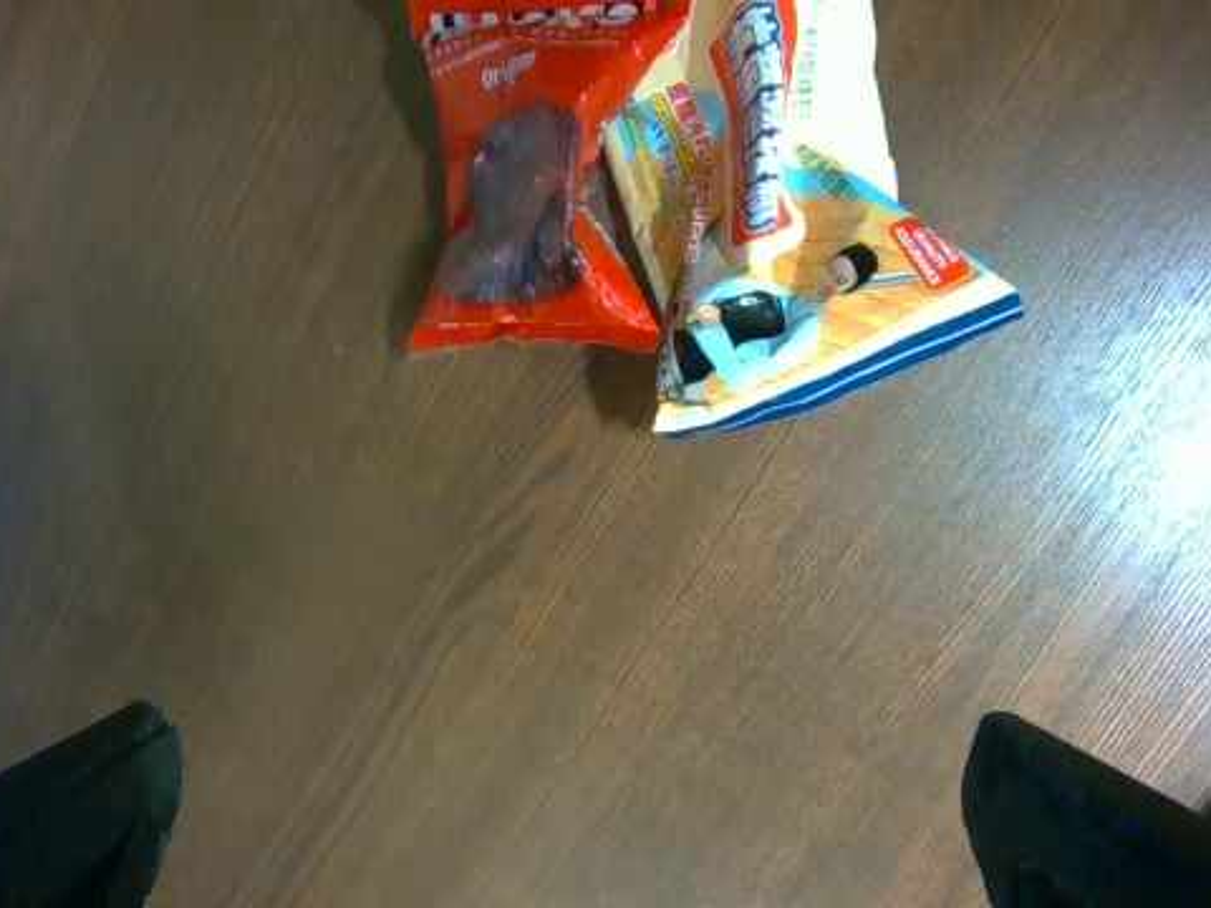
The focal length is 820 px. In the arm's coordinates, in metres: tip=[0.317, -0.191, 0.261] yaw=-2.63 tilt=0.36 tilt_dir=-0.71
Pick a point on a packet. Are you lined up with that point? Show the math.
Packet: at (818, 291)
Spot straight below the gripper: (650, 477)
Error right in the picture ≈ 0.061 m
Error up in the picture ≈ 0.075 m
Picture right, in the arm's axes = (cos(yaw), sin(yaw)) = (cos(-2.63), sin(-2.63)) = (-0.872, -0.490)
Picture up, in the arm's axes = (-sin(yaw), cos(yaw)) = (0.490, -0.872)
Move = error right × picture right + error up × picture up = 0.061 × (-0.872, -0.490) + 0.075 × (0.490, -0.872) = (-0.016, -0.095) m
Target = tip + move = (0.317, -0.191) + (-0.016, -0.095) = (0.301, -0.286) m
Length of the move = √((-0.016)² + (-0.095)²) = 0.096 m
Lined up (within 0.02 m)? 0.096 ≥ 0.02, so no
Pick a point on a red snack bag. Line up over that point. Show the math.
Red snack bag: at (538, 66)
Spot straight below the gripper: (650, 477)
Error right in the picture ≈ -0.039 m
Error up in the picture ≈ 0.154 m
Picture right, in the arm's axes = (cos(yaw), sin(yaw)) = (cos(-2.63), sin(-2.63)) = (-0.872, -0.490)
Picture up, in the arm's axes = (-sin(yaw), cos(yaw)) = (0.490, -0.872)
Move = error right × picture right + error up × picture up = -0.039 × (-0.872, -0.490) + 0.154 × (0.490, -0.872) = (0.109, -0.115) m
Target = tip + move = (0.317, -0.191) + (0.109, -0.115) = (0.426, -0.306) m
Length of the move = √(0.109² + (-0.115)²) = 0.158 m
Lined up before the move (within 0.02 m)? 0.158 ≥ 0.02, so no
